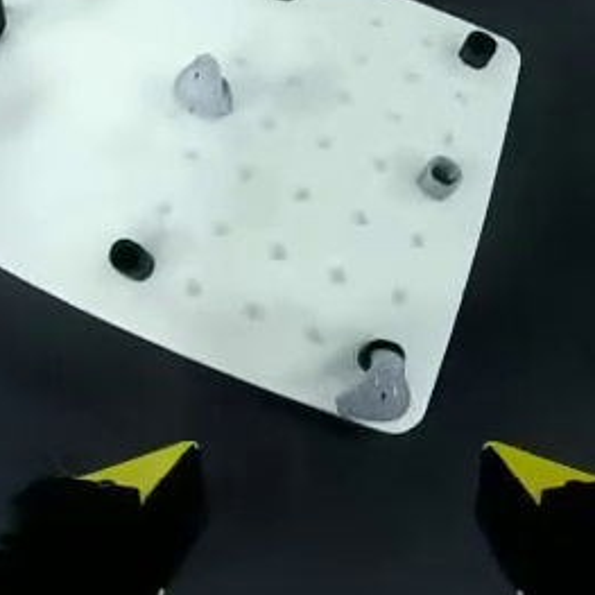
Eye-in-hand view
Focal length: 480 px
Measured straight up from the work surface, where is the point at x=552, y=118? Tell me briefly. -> It's 0.0 centimetres up.
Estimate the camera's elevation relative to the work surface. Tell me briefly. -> The camera is at 14.9 centimetres.
